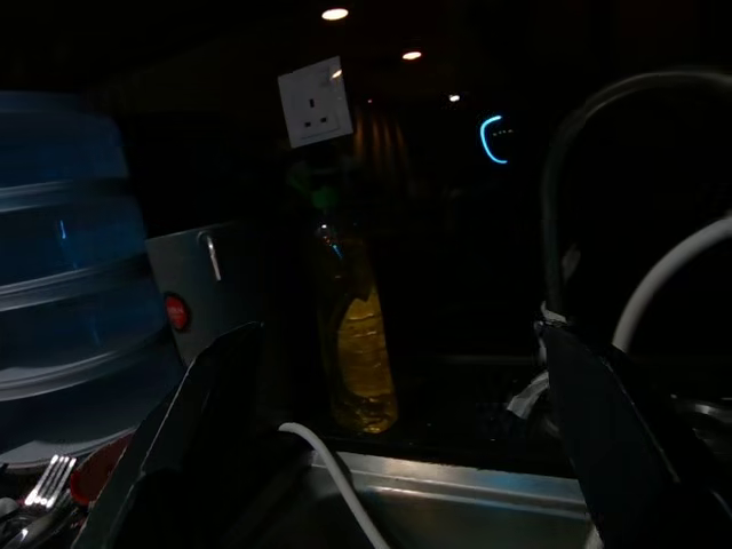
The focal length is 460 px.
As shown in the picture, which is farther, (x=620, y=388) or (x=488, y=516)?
(x=488, y=516)

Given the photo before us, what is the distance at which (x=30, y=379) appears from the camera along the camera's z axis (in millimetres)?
516

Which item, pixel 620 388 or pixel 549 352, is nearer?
pixel 620 388

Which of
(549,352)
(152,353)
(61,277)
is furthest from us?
(152,353)

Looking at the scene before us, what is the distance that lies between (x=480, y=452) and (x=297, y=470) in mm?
195

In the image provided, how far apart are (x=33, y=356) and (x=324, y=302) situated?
375 millimetres

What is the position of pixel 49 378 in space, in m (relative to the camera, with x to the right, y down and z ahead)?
(-0.356, 0.127, 0.515)

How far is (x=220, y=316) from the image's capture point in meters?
0.486

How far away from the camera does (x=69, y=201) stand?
520 mm

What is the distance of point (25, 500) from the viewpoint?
41.3cm

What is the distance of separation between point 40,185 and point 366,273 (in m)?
0.372

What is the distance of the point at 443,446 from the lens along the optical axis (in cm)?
45.4

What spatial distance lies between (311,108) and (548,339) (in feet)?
1.554

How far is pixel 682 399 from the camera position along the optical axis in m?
0.420

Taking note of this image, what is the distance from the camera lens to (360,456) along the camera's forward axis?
1.577ft

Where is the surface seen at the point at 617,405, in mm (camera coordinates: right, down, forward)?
(42, 23, 76)

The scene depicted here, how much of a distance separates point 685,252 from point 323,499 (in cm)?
38.7

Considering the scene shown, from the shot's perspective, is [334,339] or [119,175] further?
[119,175]

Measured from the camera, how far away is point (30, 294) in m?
0.499

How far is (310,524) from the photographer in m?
0.442

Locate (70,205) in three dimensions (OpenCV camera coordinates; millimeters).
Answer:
(-357, -73, 554)

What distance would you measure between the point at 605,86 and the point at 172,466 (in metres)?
0.360

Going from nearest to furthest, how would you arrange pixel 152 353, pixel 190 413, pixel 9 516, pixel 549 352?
pixel 190 413
pixel 549 352
pixel 9 516
pixel 152 353
